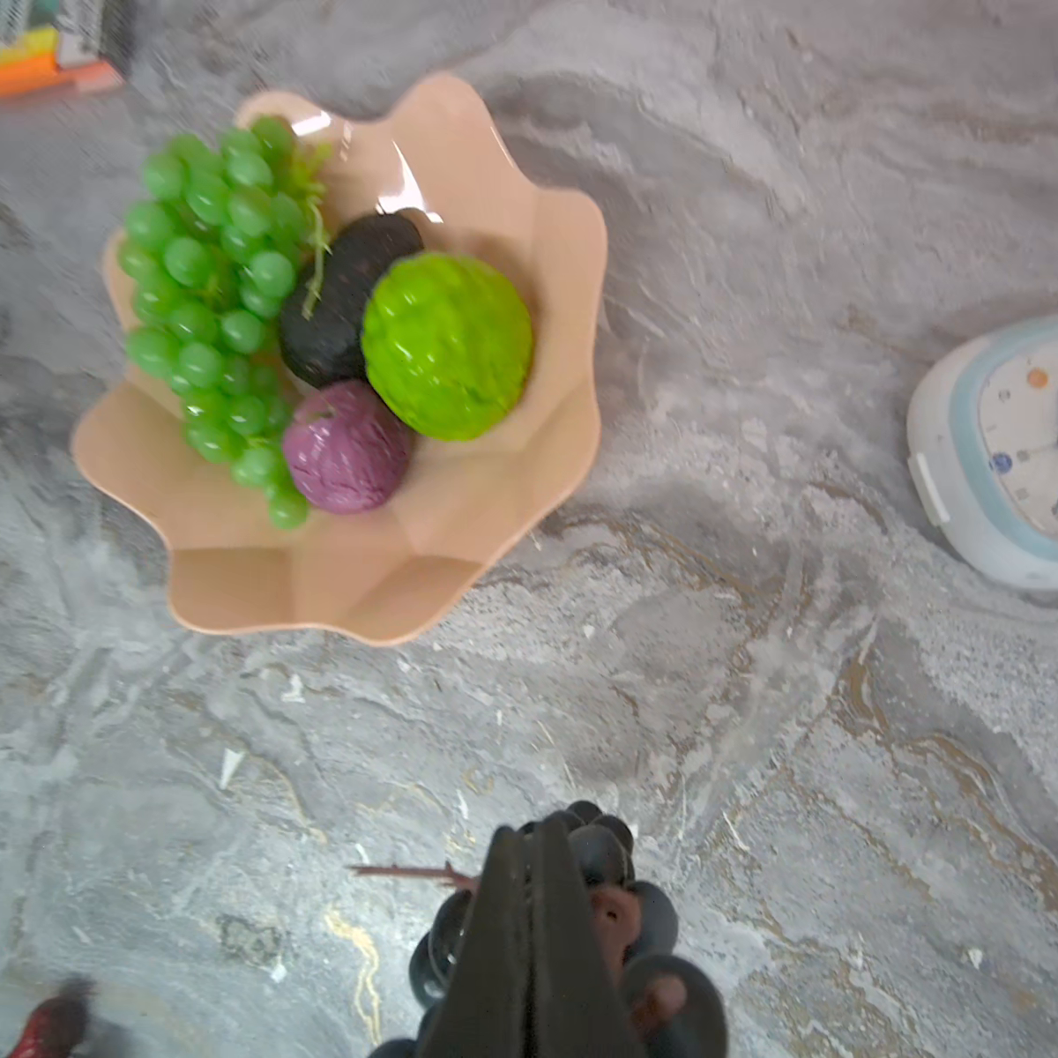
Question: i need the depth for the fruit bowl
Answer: ~27.4 cm

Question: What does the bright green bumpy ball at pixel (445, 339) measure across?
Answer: ~7.2 cm

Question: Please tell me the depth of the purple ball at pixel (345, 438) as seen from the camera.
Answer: ~26.1 cm

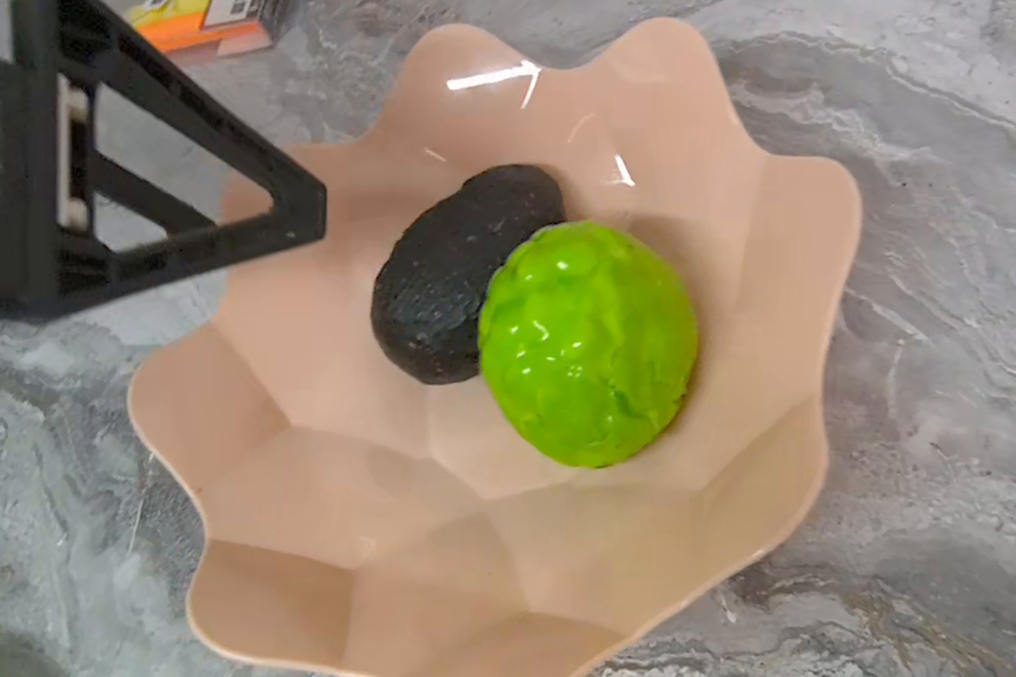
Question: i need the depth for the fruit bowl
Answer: ~28.2 cm

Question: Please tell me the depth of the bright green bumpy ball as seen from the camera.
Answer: ~24.1 cm

